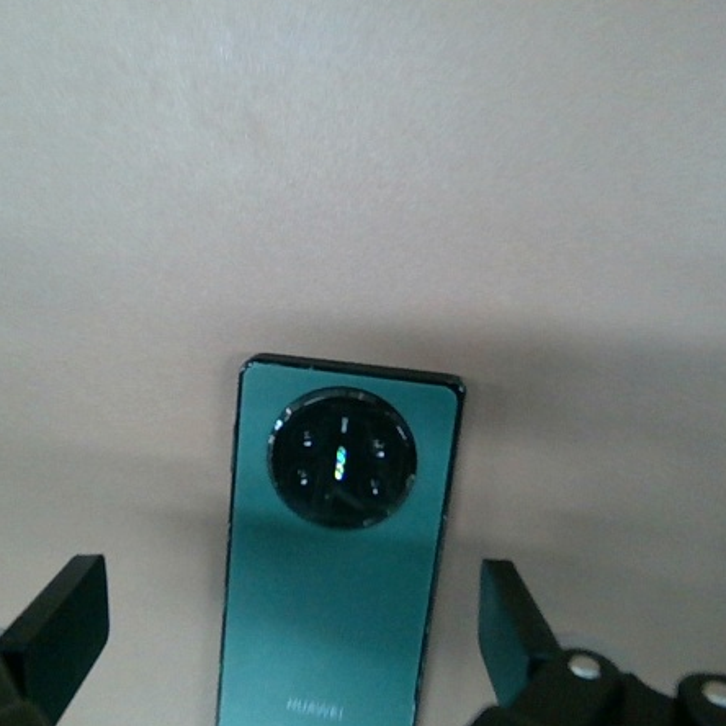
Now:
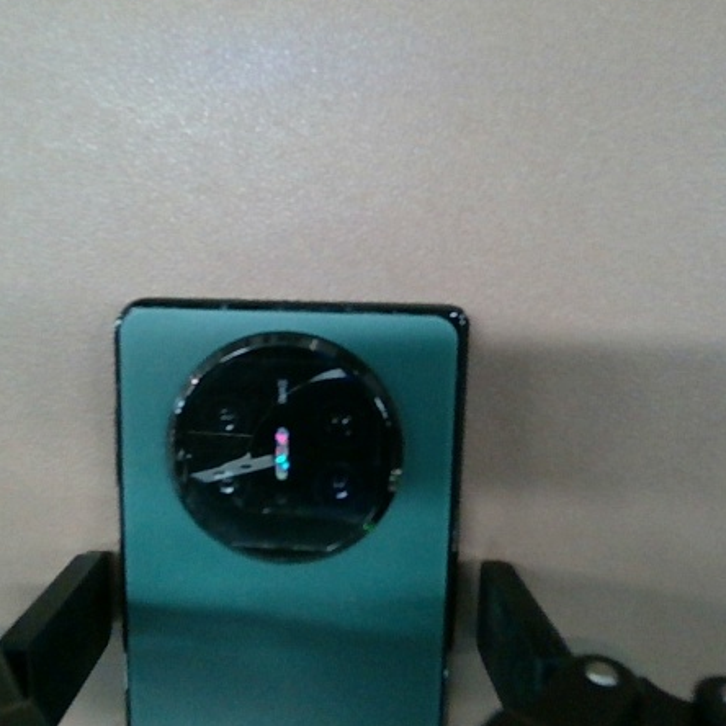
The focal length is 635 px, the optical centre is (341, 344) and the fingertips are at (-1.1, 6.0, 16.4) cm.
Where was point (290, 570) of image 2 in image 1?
[338, 534]
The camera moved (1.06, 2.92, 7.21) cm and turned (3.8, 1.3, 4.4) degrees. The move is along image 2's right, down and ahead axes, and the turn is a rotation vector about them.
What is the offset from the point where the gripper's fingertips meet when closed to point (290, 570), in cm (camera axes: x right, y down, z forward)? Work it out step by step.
Match in image 1: (338, 534)
Lens distortion: small
Corrected for the turn = (338, 534) rotated by (-3.8, -1.3, -4.4) degrees = (340, 581)
Parallax in x = 340 - 290 = 50 px
Pixels from centre = 340 - 341 = -1 px
Depth = (focal length * move right - pixels from centre * move ahead) / parallax = (635 * 1.06 - (-1) * 7.21) / 50 = (673.1 - (-7.21)) / 50 = 680.31 / 50 = 13.6 cm
Right of the camera = (x - centre x) * depth / focal length = (290 - 341) * 13.6 / 635 = -1.1 cm
Down from the camera = (y - centre y) * depth / focal length = (570 - 344) * 13.6 / 635 = 4.8 cm
Offset = (right, down, depth) - fingertips = (-1.1, 4.8, 13.6) - (-1.1, 6.0, 16.4) = (0.0, -1.2, -2.8) cm
Between the fingers? maybe
